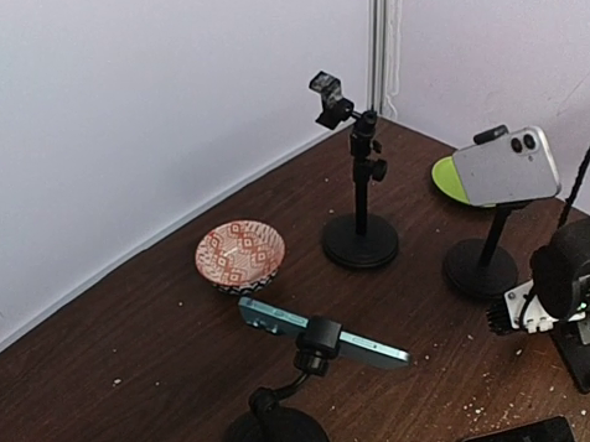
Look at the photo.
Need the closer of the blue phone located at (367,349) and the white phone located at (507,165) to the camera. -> the blue phone
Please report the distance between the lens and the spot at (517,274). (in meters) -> approx. 0.534 m
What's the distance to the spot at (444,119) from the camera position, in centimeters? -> approx. 87.0 cm
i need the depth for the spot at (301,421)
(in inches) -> approx. 15.9 in
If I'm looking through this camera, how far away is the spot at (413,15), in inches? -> approx. 31.0 in
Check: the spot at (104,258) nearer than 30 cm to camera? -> no
